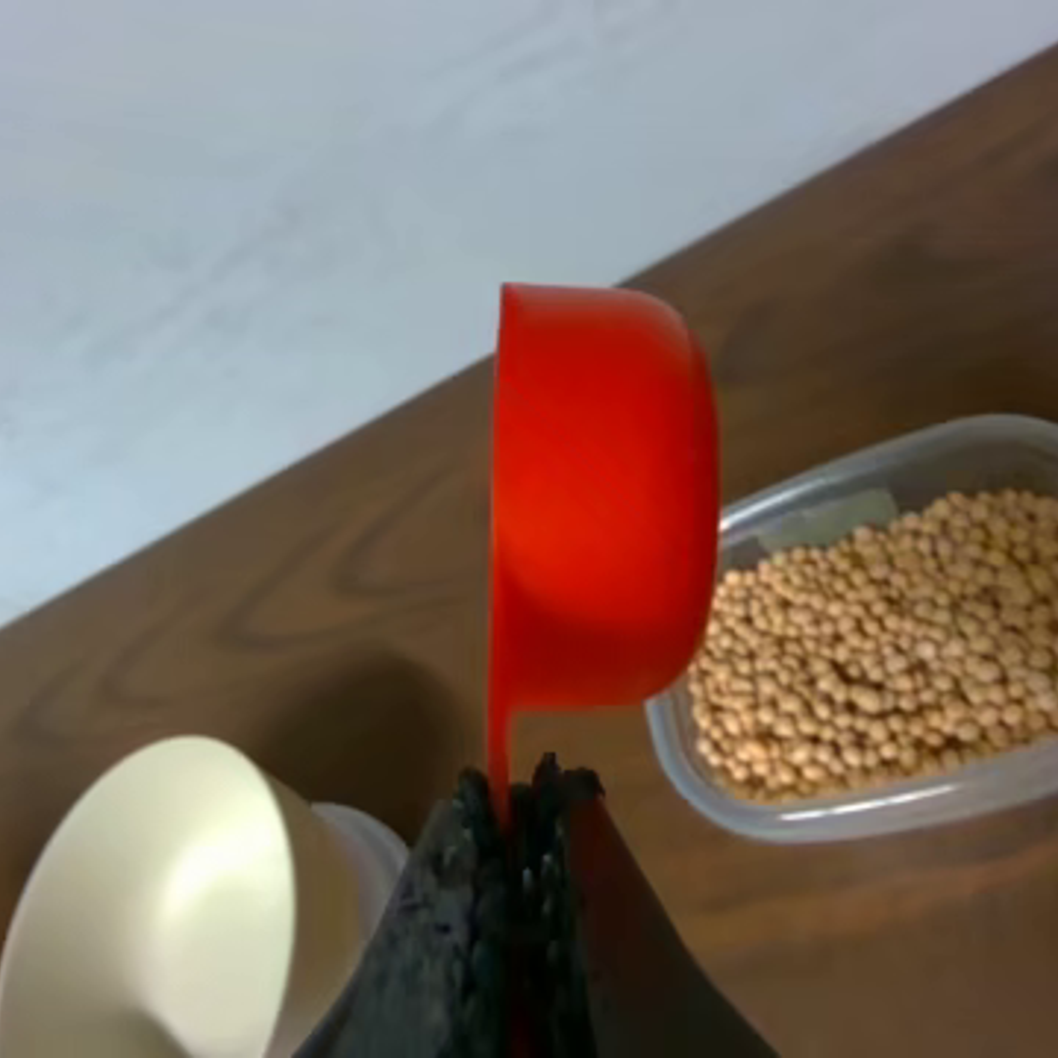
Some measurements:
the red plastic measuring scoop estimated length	4.6 centimetres
